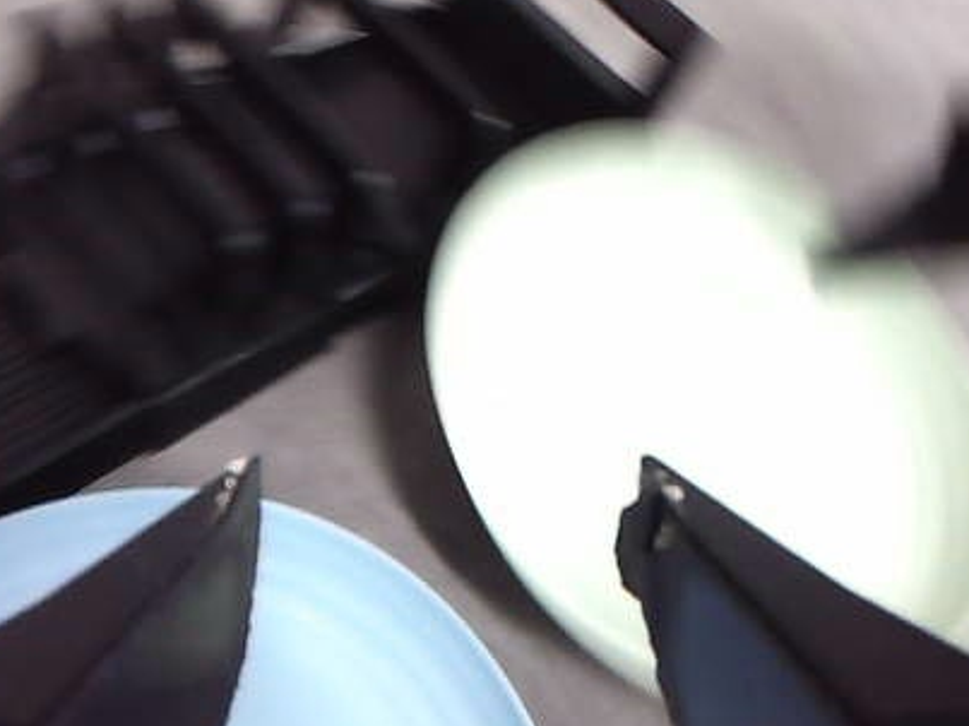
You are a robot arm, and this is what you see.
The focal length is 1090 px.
TCP vertical move in camera frame for the blue plate at column 337, row 710: Down.
distance, fingertips to the green plate at column 720, row 395: 293mm.
the blue plate at column 337, row 710 offset from the gripper tips along pointing direction: 123mm.
L/R offset from the jaws to the blue plate at column 337, row 710: Left: 30mm.
